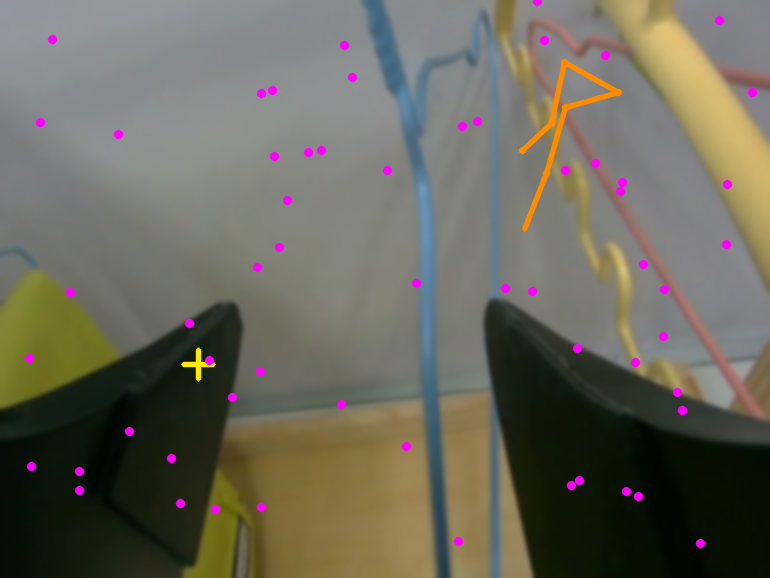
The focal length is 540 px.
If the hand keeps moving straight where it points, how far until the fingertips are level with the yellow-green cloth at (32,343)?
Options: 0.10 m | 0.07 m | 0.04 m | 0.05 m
0.10 m

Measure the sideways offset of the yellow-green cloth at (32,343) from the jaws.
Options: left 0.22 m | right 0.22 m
left 0.22 m

